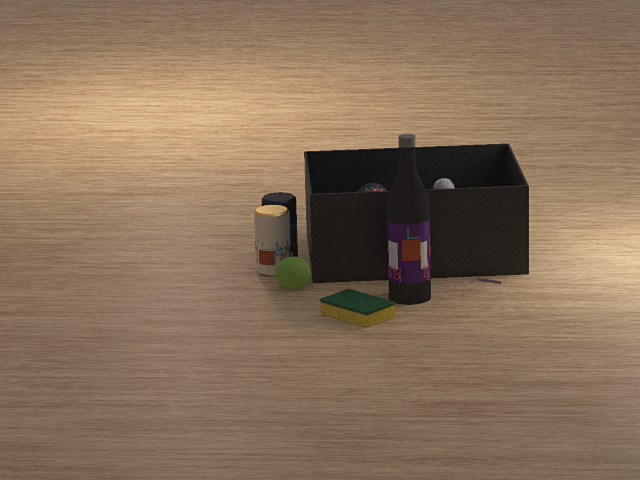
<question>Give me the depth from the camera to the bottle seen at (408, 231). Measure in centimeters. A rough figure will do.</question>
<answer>405 centimetres</answer>
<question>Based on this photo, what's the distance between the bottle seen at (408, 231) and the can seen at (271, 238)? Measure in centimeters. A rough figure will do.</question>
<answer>31 centimetres</answer>
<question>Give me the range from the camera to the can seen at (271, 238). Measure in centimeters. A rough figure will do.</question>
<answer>423 centimetres</answer>
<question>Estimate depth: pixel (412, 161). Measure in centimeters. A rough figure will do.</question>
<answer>403 centimetres</answer>
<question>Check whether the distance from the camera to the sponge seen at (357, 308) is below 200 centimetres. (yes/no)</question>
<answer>no</answer>
